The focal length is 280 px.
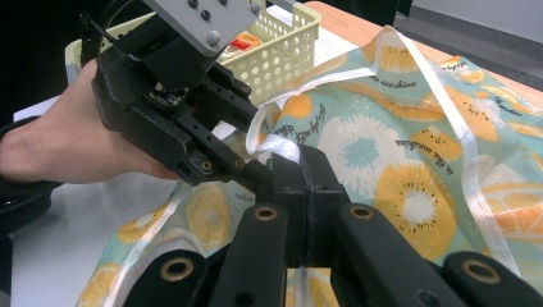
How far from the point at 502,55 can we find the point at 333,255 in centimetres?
175.5

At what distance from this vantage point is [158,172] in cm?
18.2

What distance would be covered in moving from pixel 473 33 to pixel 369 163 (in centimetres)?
174.0

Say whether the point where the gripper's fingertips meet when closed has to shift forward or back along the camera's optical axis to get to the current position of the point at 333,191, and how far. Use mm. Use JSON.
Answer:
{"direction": "back", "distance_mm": 30}

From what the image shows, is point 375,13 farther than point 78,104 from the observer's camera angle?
Yes

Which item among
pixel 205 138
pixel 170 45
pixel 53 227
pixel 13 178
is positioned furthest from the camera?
pixel 53 227

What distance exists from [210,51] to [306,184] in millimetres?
73

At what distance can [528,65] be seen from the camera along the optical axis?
4.183 ft

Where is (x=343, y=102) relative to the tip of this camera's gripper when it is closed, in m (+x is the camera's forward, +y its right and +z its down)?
(0.051, 0.034, -0.036)

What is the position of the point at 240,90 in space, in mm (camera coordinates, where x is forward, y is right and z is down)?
(202, -22, -46)

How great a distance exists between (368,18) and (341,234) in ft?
5.015

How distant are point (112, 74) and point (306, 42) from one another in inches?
10.13

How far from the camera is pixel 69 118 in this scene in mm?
179

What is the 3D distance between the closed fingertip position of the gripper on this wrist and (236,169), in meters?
0.062

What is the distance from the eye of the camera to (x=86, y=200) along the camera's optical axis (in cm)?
31.2

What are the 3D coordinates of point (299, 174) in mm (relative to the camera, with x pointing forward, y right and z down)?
(93, 9, 7)

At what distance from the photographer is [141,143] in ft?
0.506

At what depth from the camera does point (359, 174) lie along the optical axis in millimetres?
156

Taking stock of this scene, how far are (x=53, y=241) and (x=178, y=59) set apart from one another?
0.267 m

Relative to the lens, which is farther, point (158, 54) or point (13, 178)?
point (13, 178)

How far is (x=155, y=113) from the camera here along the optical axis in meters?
0.150

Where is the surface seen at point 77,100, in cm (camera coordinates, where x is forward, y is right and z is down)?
(17.4, -12.2, -3.3)

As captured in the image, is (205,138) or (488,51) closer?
(205,138)

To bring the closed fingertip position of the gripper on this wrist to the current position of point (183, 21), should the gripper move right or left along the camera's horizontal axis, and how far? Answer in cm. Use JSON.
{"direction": "left", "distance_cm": 4.5}

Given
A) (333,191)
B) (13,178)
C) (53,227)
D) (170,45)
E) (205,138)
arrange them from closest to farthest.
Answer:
1. (333,191)
2. (170,45)
3. (205,138)
4. (13,178)
5. (53,227)

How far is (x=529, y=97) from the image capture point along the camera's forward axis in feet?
1.111

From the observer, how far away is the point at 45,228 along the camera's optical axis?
0.969ft
